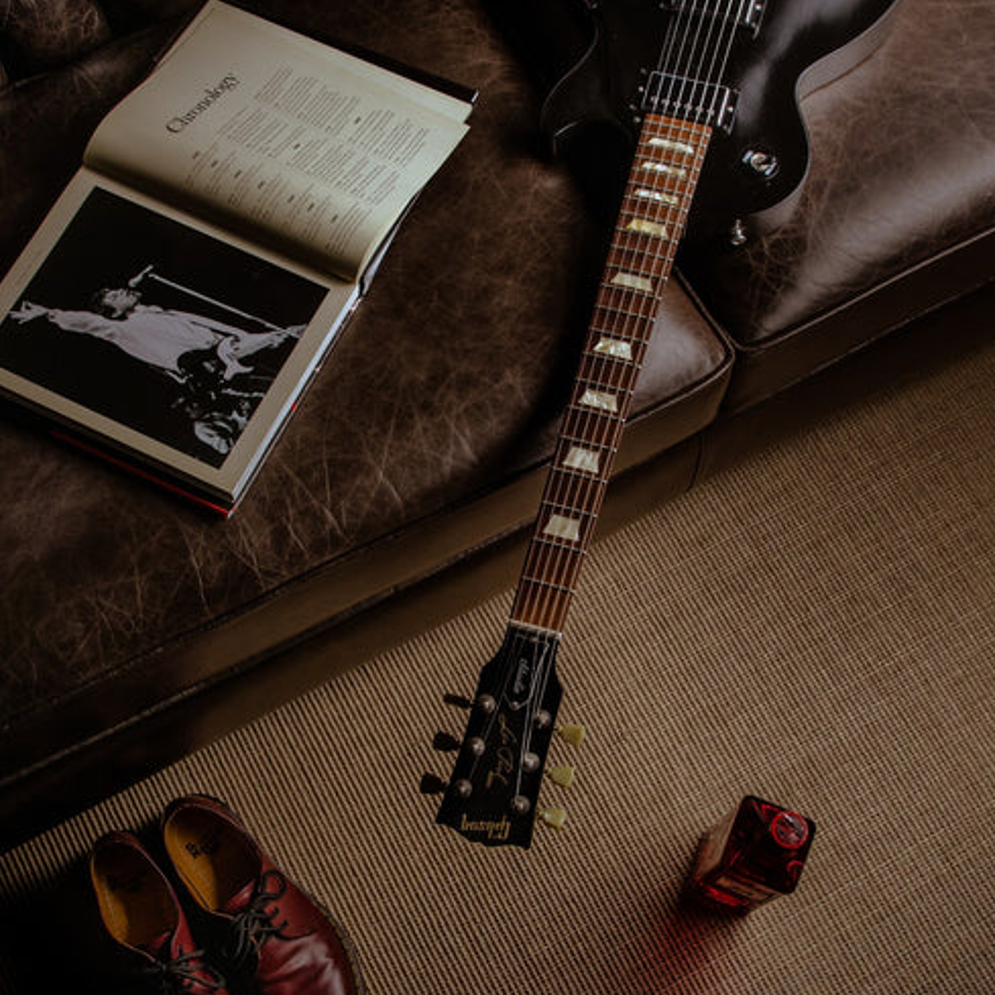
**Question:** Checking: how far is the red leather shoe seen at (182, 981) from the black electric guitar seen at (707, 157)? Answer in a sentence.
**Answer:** The straight-line distance between the red leather shoe seen at (182, 981) and the black electric guitar seen at (707, 157) is 0.86 meters.

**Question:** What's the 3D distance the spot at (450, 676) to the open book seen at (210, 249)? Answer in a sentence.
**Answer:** Between the spot at (450, 676) and the open book seen at (210, 249), the distance is 0.54 meters.

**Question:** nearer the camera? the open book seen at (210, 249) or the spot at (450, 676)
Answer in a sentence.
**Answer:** Of the open book seen at (210, 249) and the spot at (450, 676), the camera is closer to the open book seen at (210, 249).

